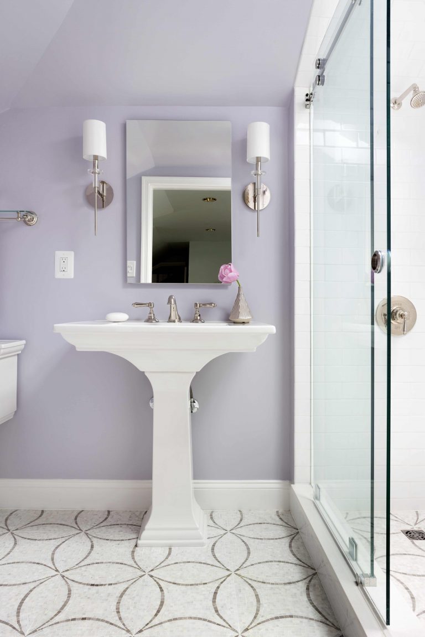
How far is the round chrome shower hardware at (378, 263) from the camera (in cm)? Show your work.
Edge pixels: (378, 250), (378, 274)
Physical span ~ 6.1 cm
Apparent span = 274 - 250 = 24 px
Focal length ~ 420 px
Depth = focal length * physical span / apparent span = 420 * 6.1 / 24 = 106.8 cm
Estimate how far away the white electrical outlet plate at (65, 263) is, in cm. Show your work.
Edge pixels: (64, 251), (64, 279)
Physical span ~ 13.1 cm
Apparent span = 279 - 251 = 28 px
Depth = focal length * physical span / apparent span = 420 * 13.1 / 28 = 196.5 cm
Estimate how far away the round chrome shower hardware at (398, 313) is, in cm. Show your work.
Edge pixels: (375, 316), (416, 316)
Physical span ~ 18.8 cm
Apparent span = 416 - 375 = 41 px
Depth = focal length * physical span / apparent span = 420 * 18.8 / 41 = 192.6 cm
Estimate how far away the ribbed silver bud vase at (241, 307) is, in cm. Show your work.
Edge pixels: (241, 286), (230, 322)
Physical span ~ 16.4 cm
Apparent span = sqrt((241 - 230)**2 + (322 - 286)**2) = 38 px
Depth = focal length * physical span / apparent span = 420 * 16.4 / 38 = 181.3 cm
